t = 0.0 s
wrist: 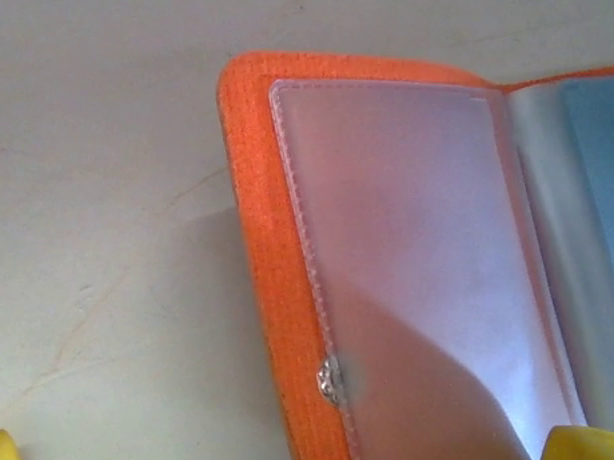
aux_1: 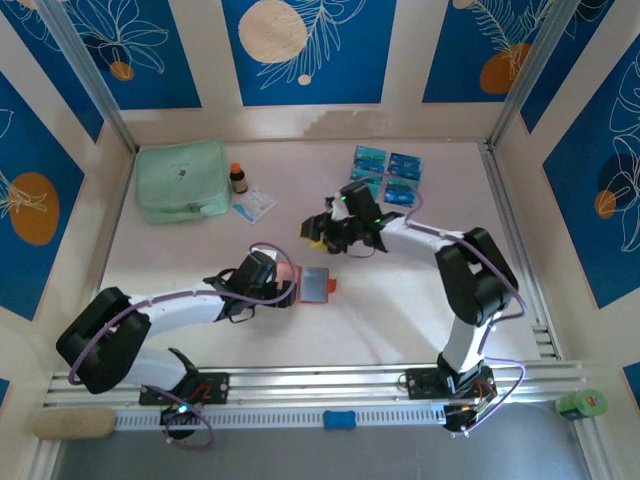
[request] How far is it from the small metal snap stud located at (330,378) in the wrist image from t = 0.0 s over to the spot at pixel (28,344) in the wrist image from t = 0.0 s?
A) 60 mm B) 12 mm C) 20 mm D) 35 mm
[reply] A
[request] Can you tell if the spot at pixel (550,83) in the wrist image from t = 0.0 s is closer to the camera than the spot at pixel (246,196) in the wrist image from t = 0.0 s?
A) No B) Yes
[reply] A
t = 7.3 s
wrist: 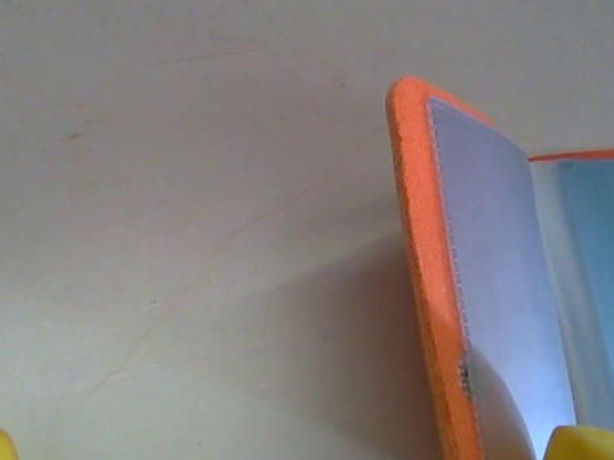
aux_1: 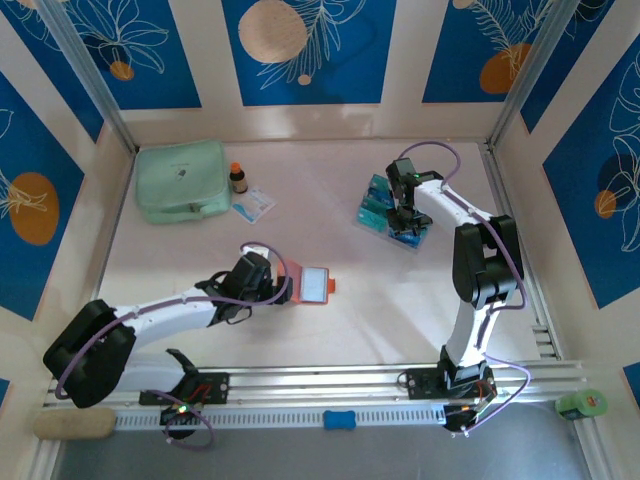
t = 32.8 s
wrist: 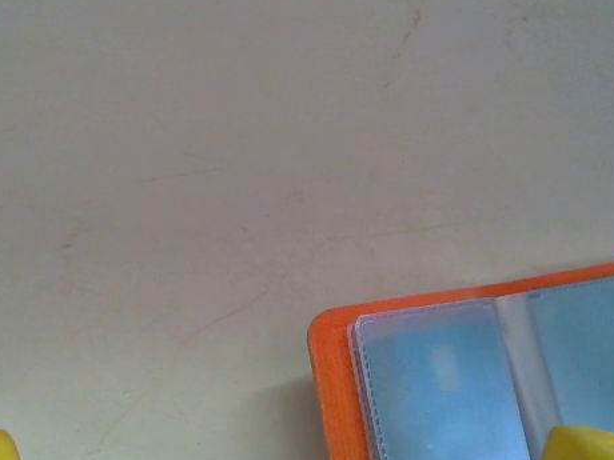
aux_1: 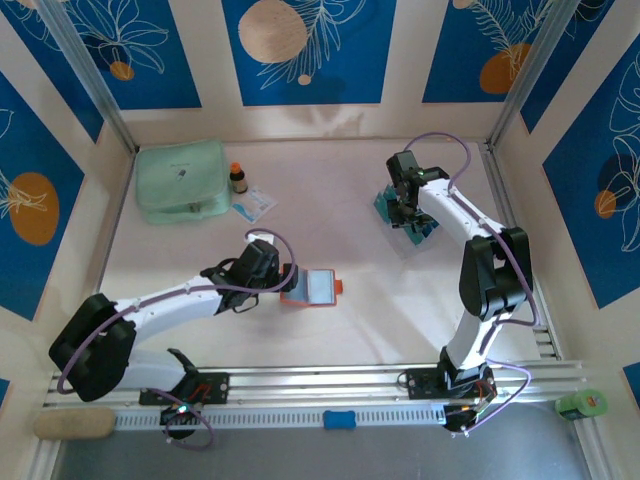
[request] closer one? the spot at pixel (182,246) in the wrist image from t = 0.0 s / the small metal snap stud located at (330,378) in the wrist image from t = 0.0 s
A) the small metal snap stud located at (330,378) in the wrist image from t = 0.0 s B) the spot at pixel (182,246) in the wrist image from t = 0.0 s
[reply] A
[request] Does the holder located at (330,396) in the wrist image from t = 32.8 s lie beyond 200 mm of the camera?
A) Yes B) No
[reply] B
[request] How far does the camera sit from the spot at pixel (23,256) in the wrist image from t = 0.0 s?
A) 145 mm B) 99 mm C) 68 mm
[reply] B
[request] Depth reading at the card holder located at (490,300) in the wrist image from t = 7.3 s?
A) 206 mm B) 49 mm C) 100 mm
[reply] C
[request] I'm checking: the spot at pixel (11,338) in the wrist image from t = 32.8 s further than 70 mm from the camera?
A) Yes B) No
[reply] A
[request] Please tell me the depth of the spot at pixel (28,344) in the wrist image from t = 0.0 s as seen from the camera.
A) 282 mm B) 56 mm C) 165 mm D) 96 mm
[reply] D
